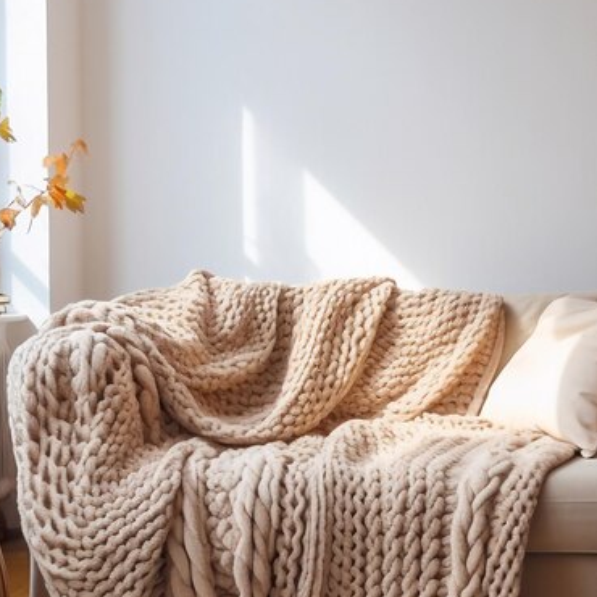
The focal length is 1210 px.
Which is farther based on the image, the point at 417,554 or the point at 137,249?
the point at 137,249

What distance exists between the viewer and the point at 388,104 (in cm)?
375

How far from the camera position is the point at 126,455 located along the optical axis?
8.22ft

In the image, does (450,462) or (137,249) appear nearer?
(450,462)

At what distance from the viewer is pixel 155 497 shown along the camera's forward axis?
7.78 ft

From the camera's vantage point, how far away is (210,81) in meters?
3.88

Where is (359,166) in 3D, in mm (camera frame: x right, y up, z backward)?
(190, 412, -3784)

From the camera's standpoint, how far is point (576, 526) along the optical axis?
7.76 feet

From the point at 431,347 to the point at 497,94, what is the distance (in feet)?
3.35

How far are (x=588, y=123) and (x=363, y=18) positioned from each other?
0.77 m

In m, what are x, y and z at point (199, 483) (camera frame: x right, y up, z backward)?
(-0.20, -0.37, -2.41)

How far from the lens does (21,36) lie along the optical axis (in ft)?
12.5

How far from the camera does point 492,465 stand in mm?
2397

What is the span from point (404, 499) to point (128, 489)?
1.79 ft

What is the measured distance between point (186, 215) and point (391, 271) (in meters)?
0.69

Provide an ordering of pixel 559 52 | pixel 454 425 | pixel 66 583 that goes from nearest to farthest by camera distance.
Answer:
pixel 66 583 → pixel 454 425 → pixel 559 52

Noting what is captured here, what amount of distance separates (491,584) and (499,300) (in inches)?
39.7

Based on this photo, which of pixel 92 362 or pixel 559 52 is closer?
pixel 92 362

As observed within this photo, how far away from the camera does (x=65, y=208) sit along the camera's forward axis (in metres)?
3.80

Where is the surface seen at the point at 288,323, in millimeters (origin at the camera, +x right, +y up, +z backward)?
(-27, -65, -3123)

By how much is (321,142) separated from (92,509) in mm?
1749

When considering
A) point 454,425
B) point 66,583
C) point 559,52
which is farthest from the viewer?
point 559,52

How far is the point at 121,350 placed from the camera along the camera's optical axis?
260 centimetres
